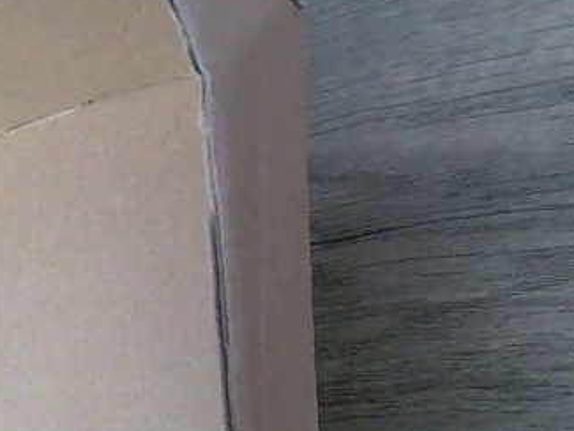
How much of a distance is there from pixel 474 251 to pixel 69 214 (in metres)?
0.10

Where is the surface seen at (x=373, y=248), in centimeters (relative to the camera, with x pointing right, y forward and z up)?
(2.1, 17.5, -0.8)

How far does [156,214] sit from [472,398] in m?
0.08

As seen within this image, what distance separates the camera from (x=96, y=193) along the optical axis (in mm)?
163

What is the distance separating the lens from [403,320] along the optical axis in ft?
0.55

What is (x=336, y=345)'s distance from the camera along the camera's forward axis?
0.563 feet

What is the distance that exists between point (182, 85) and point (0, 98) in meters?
0.04

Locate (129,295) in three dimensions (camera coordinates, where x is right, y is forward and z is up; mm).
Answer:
(-36, 154, -18)

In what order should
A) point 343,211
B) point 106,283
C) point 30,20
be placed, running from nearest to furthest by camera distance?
point 30,20
point 106,283
point 343,211

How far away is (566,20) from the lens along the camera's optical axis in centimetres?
17.4

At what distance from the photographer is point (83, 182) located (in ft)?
0.54

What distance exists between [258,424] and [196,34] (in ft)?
0.17

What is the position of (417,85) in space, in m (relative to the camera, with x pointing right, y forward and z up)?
(0.033, 0.182, 0.033)

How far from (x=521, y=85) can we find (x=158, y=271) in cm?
9.9

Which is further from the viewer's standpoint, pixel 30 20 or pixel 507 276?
pixel 507 276

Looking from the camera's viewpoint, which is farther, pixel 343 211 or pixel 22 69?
pixel 343 211

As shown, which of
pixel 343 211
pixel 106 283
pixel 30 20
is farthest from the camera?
pixel 343 211

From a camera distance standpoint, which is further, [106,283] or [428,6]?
[428,6]

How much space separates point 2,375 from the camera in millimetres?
168

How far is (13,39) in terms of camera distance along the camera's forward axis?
0.14 meters

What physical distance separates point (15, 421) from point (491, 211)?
127 mm

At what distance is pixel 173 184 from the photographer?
15.2cm

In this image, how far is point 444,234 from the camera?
0.558ft
